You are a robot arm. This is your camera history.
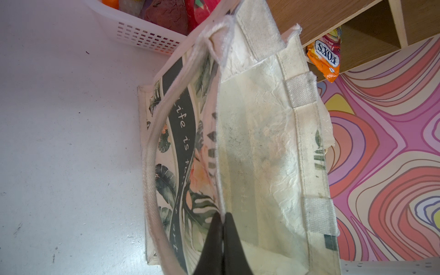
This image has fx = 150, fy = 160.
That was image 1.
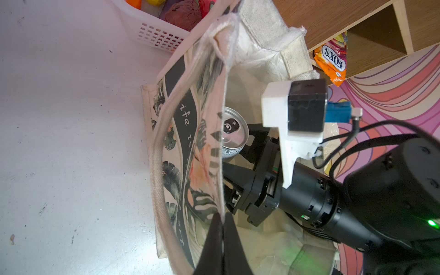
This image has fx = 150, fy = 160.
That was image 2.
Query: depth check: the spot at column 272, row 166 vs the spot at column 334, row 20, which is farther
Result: The more distant is the spot at column 334, row 20.
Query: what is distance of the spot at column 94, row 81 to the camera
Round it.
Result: The camera is 26 cm from the spot at column 94, row 81.
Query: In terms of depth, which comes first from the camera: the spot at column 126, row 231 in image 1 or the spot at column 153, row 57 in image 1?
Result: The spot at column 126, row 231 in image 1, I think.
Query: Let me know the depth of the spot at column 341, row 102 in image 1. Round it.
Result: 58 cm, roughly.
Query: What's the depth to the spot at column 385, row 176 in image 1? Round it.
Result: It's 50 cm away.
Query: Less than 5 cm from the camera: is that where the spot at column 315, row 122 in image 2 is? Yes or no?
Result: no
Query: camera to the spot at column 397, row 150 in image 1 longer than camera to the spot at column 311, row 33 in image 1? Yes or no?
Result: yes
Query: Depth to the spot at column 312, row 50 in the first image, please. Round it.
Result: Looks like 37 cm.
